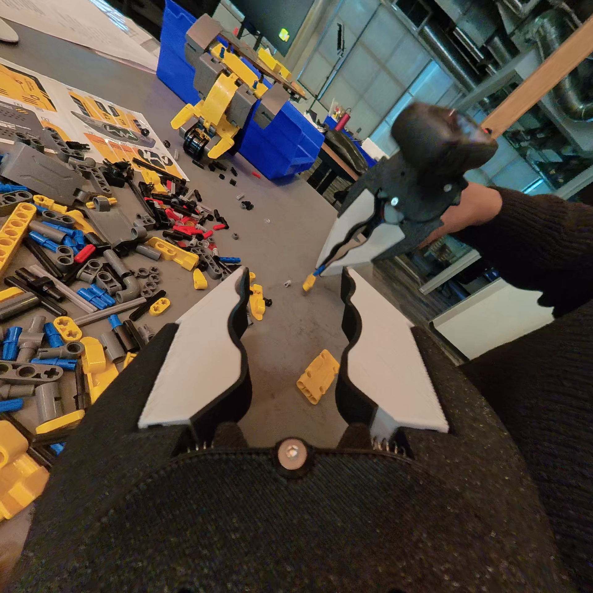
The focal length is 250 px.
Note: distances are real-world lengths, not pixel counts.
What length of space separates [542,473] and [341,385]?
189 millimetres

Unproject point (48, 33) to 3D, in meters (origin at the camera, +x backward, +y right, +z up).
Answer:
(-0.302, -0.300, 0.319)

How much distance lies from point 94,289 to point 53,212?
0.062 metres

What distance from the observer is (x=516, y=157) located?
4.753 m

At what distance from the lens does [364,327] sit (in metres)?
0.092

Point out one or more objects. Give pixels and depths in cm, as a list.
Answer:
- instruction sheet (96, 128): 24.9 cm
- yellow beam (309, 282): 29.3 cm
- flat yellow panel (317, 376): 21.7 cm

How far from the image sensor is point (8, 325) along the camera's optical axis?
0.387ft

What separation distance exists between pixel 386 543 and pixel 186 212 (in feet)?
0.873

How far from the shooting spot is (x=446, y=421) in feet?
0.204

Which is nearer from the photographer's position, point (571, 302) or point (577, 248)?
point (577, 248)

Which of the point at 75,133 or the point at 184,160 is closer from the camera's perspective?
the point at 75,133

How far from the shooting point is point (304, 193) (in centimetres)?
57.0

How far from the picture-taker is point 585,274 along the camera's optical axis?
0.268m

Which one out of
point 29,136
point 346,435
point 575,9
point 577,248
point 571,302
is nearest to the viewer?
point 346,435

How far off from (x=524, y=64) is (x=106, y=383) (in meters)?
4.711

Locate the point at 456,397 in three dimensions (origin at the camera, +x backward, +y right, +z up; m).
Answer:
(-0.068, 0.044, -0.028)

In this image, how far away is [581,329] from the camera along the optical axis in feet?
0.668

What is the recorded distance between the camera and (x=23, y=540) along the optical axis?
0.284ft
